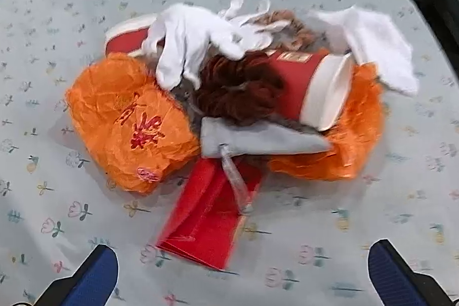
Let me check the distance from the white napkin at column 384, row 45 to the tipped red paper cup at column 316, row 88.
15.5 centimeters
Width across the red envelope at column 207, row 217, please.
5.3 centimeters
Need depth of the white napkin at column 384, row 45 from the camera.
32.4 centimeters
